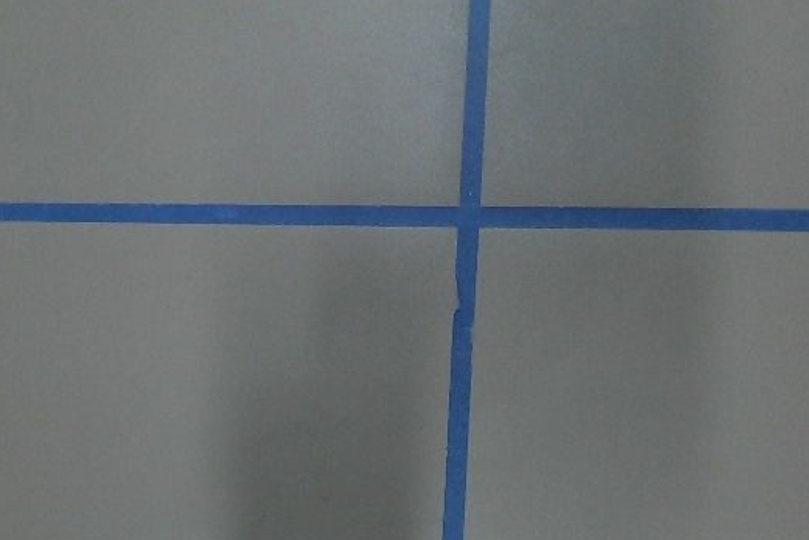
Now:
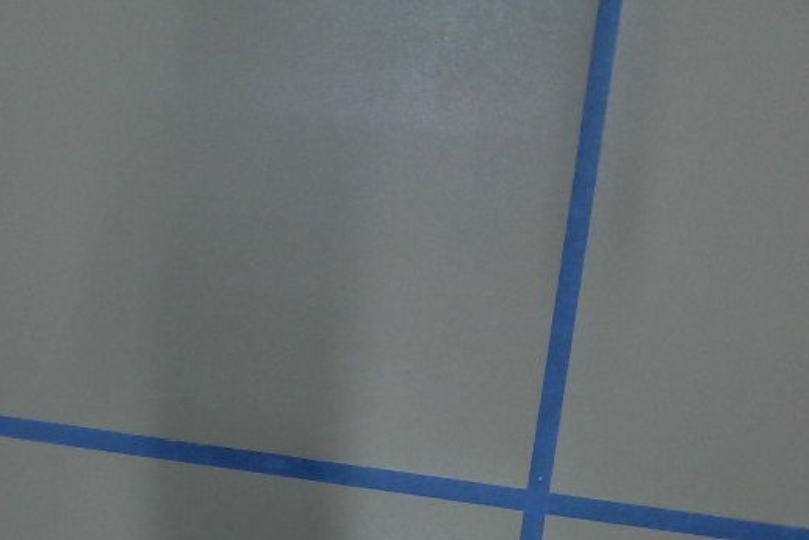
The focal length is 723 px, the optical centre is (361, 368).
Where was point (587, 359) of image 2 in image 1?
[506, 81]
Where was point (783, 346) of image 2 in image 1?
[693, 42]
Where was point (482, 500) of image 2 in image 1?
[420, 225]
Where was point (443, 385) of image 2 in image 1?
[375, 124]
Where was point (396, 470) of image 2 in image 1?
[338, 208]
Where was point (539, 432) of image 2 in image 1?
[467, 155]
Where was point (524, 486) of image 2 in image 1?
[458, 204]
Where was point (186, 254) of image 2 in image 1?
[141, 42]
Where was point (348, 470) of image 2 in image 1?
[294, 214]
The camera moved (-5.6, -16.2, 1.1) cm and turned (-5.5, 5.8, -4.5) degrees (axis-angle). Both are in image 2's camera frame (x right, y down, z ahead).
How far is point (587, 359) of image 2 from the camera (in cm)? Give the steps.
Match in image 1: (506, 81)
Lens distortion: small
With the camera's turn undone = (506, 81) rotated by (5.5, -5.8, 4.5) degrees = (461, 13)
Parallax in y = 13 - 359 = -346 px
Pixels from centre = 13 - 368 = -355 px
Depth = (focal length * move down - pixels from centre * move ahead) / parallax = (723 * (-16.2) - (-355) * 1.1) / (-346) = (-11712.6 - (-390.5)) / (-346) = -11322.1 / (-346) = 32.7 cm
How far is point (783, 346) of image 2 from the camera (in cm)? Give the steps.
Match in image 1: (693, 42)
Lens distortion: small
With the camera's turn undone = (693, 42) rotated by (5.5, -5.8, 4.5) degrees = (648, -4)
Parallax in y = -4 - 346 = -350 px
Pixels from centre = -4 - 368 = -372 px
Depth = (focal length * move down - pixels from centre * move ahead) / parallax = (723 * (-16.2) - (-372) * 1.1) / (-350) = (-11712.6 - (-409.2)) / (-350) = -11303.4 / (-350) = 32.3 cm
